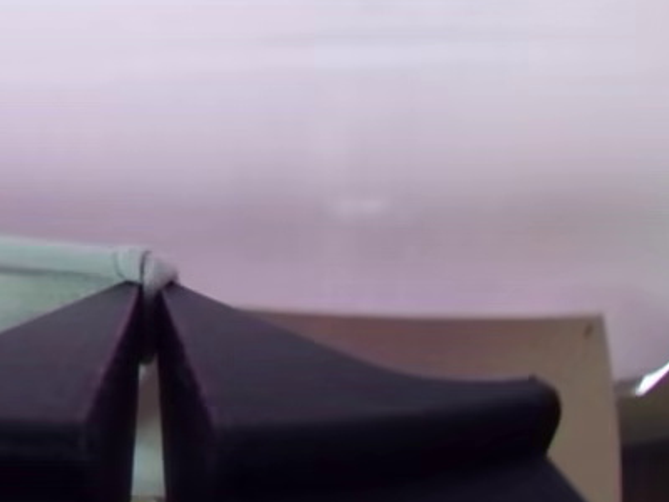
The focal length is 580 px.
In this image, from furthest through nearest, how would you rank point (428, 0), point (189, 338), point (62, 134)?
point (62, 134)
point (428, 0)
point (189, 338)

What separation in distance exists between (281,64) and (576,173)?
0.265m

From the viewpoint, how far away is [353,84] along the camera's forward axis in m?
0.388

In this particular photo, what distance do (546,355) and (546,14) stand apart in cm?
30.8

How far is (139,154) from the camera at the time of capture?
442 millimetres

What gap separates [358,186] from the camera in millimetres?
467

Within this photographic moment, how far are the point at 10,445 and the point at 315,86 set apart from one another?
0.376 m

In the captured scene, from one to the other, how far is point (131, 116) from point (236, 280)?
0.714ft

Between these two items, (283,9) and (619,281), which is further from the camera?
(619,281)

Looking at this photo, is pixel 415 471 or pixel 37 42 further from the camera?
pixel 37 42

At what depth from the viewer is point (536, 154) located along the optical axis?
44.0cm

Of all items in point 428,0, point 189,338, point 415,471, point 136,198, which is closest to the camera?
point 415,471

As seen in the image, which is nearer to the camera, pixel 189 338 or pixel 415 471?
pixel 415 471

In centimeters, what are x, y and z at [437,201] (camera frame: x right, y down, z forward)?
(8.7, -3.8, 47.8)

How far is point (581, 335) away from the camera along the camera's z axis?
1.735 ft

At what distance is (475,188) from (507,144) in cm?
5.0

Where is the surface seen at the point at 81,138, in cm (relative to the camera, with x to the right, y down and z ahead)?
(-20.4, -9.0, 42.7)

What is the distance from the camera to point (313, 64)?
0.375 meters

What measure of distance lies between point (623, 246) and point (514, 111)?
22.8 centimetres

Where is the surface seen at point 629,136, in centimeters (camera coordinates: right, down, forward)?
(25.1, -7.8, 42.6)

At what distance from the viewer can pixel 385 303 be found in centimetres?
59.1

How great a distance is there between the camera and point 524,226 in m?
0.505

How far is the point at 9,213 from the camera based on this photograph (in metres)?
0.511
